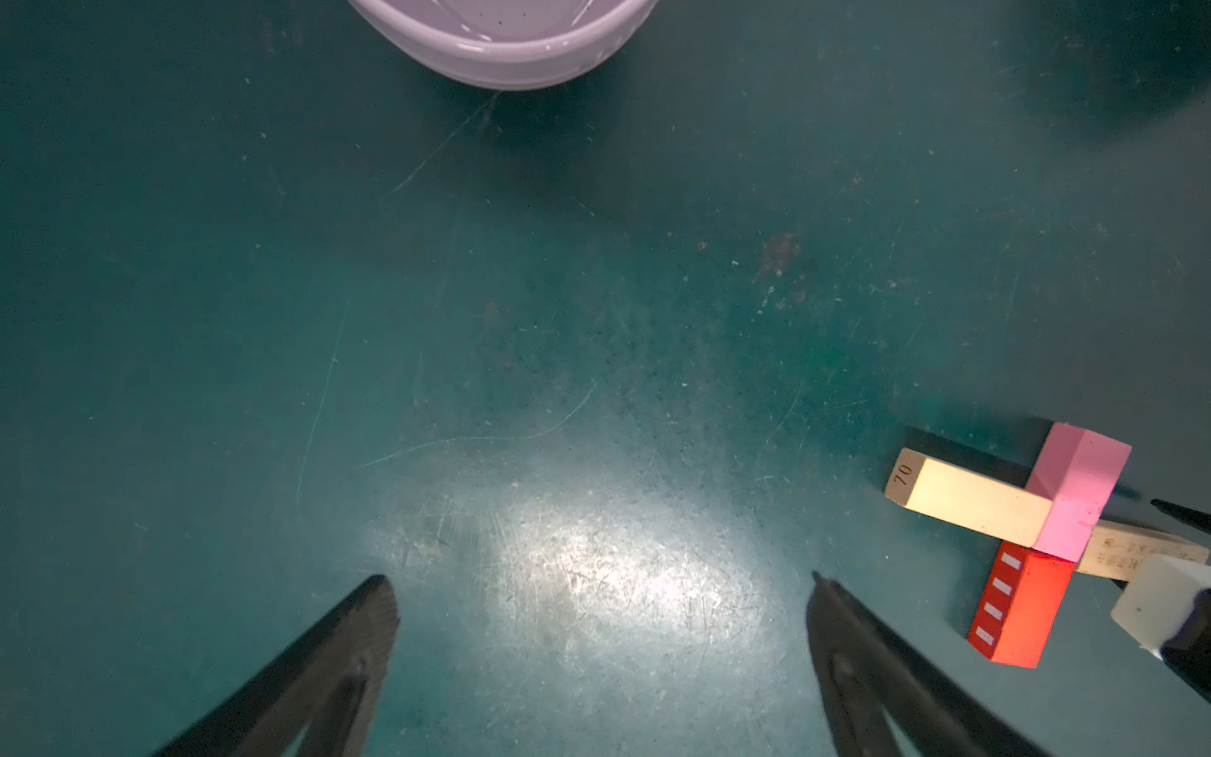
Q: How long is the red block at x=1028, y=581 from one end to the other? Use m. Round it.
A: 0.06 meters
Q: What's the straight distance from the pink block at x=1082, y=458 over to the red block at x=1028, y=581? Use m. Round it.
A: 0.06 meters
